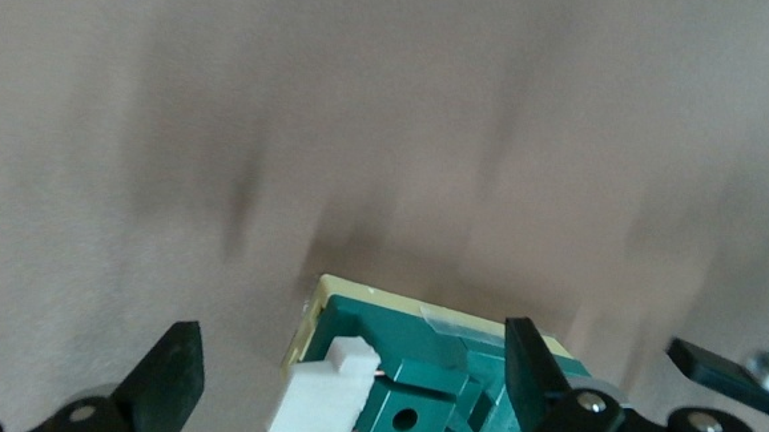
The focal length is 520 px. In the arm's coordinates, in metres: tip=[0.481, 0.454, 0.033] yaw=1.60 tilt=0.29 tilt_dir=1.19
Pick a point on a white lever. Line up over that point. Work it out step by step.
White lever: at (323, 400)
Where the gripper would land: (353, 328)
Offset right in the picture ≈ -0.012 m
Offset up in the picture ≈ -0.013 m
Picture right, in the arm's axes = (cos(yaw), sin(yaw)) = (cos(1.60), sin(1.60)) = (-0.029, 1.000)
Picture up, in the arm's axes = (-sin(yaw), cos(yaw)) = (-1.000, -0.029)
Move = offset right × picture right + offset up × picture up = -0.012 × (-0.029, 1.000) + (-0.013) × (-1.000, -0.029) = (0.013, -0.012) m
Target = tip + move = (0.481, 0.454) + (0.013, -0.012) = (0.494, 0.442) m
Length of the move = √(0.013² + (-0.012)²) = 0.018 m
Already lined up (within 0.02 m)? 0.018 < 0.02, so yes
